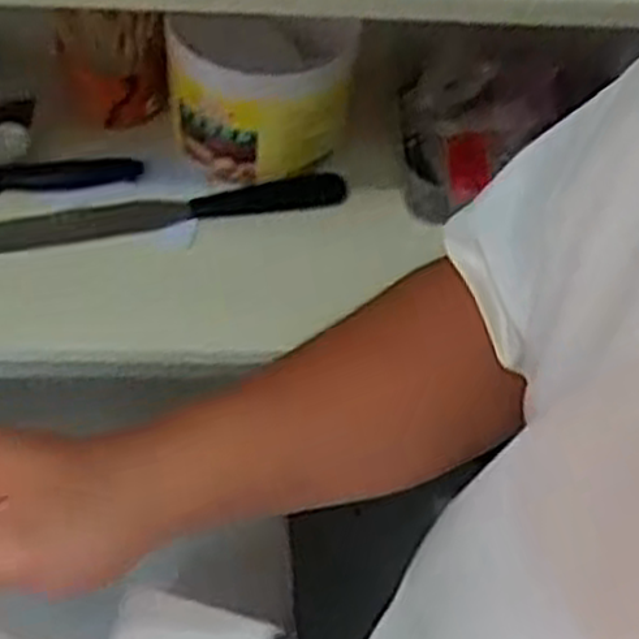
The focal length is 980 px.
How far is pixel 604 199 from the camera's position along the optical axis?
0.330 meters

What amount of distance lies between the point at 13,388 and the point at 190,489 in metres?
0.385

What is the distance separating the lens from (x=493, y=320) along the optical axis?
416 mm

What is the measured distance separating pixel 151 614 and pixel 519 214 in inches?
9.41

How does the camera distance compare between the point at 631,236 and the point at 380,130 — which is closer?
the point at 631,236

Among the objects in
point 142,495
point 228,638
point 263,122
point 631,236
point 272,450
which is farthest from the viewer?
point 263,122

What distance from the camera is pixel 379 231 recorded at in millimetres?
764

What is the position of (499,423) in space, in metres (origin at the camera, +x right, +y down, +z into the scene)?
(0.079, 0.046, 0.433)

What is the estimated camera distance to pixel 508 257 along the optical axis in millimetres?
402

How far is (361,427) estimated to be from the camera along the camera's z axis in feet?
1.295

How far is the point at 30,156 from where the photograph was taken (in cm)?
76.1

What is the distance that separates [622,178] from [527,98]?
0.502m

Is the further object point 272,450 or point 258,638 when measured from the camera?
point 258,638

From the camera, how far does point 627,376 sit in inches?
11.16

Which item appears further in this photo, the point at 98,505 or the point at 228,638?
the point at 228,638

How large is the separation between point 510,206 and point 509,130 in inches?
15.29

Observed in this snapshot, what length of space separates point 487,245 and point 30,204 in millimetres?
455

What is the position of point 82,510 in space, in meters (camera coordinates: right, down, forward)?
(-0.077, 0.062, 0.323)

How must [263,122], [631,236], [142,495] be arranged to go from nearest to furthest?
1. [631,236]
2. [142,495]
3. [263,122]

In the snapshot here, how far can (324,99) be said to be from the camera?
73.2 centimetres

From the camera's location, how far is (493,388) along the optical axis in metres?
0.423

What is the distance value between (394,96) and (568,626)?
54.1cm

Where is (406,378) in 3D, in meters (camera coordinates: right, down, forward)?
(0.036, 0.024, 0.409)
